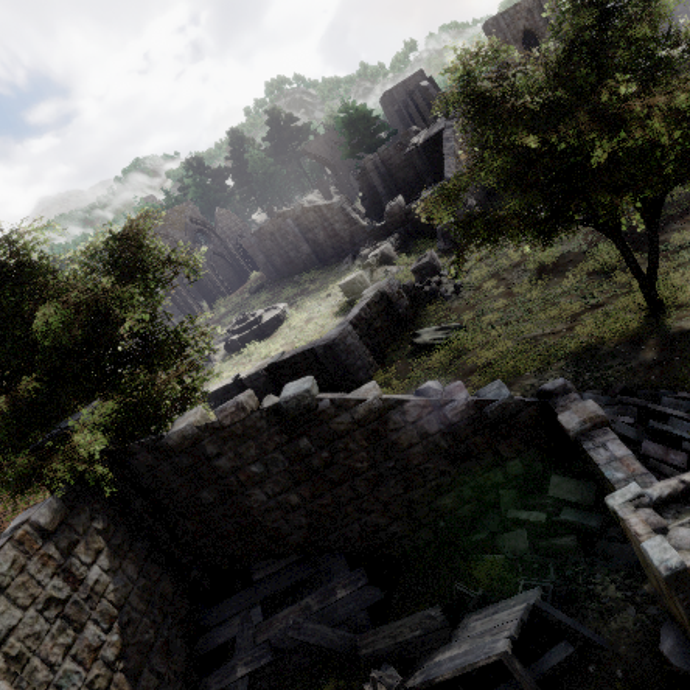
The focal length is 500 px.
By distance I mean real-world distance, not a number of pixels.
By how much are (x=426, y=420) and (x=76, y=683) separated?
7.24m

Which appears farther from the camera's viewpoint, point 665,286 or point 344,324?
point 344,324

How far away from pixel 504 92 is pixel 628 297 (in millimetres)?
8076

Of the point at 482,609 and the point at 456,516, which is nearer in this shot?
the point at 482,609

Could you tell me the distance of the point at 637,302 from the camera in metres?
15.8

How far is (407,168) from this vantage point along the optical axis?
45.3 meters

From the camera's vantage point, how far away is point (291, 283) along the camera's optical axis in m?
42.4

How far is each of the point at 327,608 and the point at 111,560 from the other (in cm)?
433

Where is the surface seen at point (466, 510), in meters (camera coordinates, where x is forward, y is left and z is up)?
(11.02, -2.77, -3.68)

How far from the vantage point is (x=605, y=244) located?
66.1 ft

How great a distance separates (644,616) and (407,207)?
3304 cm

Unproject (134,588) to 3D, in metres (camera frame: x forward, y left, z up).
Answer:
(10.15, 4.00, -4.67)

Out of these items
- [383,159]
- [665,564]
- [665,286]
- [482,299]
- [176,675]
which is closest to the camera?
[665,564]

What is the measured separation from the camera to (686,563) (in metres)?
5.23

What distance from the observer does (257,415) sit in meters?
10.5

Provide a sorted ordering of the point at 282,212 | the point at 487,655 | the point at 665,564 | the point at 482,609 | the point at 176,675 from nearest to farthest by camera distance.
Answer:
the point at 665,564 < the point at 487,655 < the point at 482,609 < the point at 176,675 < the point at 282,212

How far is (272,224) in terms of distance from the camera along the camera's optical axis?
144 feet

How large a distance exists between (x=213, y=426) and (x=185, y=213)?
4361 centimetres

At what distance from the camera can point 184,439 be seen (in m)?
10.7

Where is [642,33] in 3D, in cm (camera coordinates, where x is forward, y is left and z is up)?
(1115, -717, 752)

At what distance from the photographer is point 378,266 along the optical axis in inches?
1313

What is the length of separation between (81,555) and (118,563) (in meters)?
0.83

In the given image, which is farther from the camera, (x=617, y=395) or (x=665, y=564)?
(x=617, y=395)
